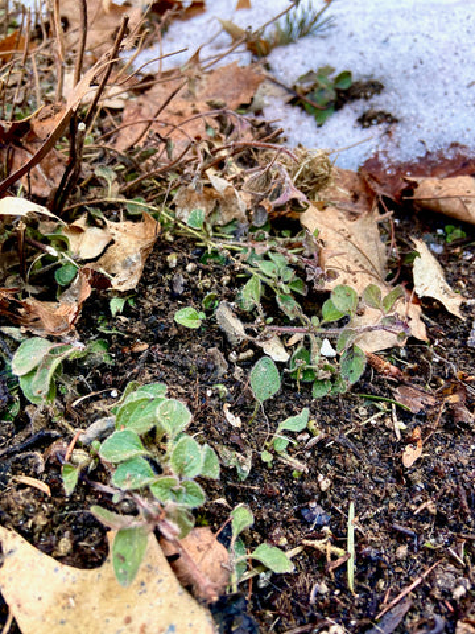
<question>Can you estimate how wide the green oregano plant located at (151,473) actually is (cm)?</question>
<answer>about 5.9cm</answer>
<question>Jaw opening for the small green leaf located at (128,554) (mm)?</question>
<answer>about 11mm</answer>
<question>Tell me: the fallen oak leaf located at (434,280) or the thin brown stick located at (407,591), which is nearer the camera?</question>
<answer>the thin brown stick</answer>
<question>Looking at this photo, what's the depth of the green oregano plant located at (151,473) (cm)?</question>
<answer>about 33.2cm</answer>
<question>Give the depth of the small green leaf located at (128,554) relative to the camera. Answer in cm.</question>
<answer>about 31.2cm</answer>
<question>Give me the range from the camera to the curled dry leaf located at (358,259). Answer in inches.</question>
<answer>about 18.0in</answer>
